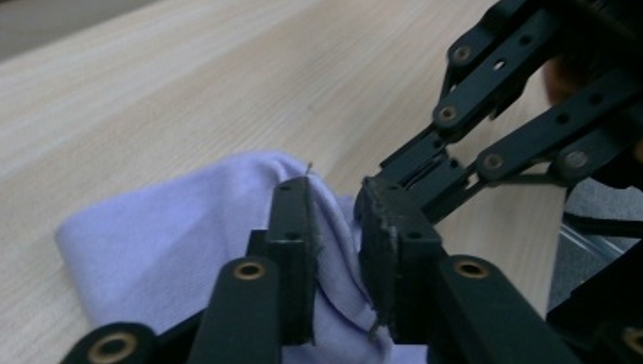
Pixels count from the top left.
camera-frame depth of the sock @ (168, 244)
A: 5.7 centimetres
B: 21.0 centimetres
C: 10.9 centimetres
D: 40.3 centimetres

C

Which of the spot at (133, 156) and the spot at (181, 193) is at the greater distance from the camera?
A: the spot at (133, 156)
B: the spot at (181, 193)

A

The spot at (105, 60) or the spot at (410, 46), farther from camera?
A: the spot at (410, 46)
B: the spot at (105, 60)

A

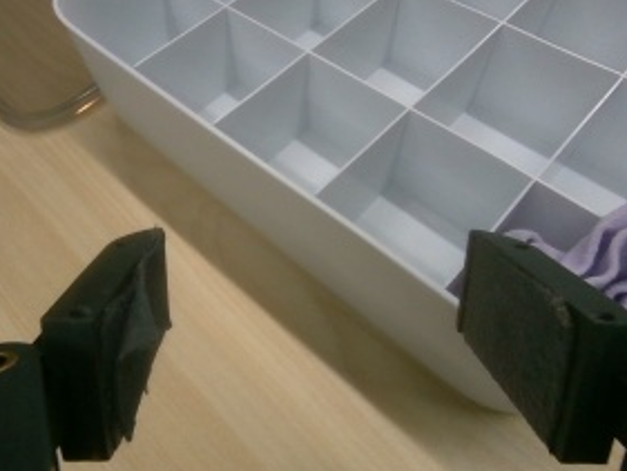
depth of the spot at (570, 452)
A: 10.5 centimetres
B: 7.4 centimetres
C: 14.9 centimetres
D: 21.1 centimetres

B

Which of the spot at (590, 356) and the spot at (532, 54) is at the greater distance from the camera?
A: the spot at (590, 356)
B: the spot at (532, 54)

B

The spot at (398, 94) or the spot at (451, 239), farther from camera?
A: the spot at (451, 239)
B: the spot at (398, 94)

B

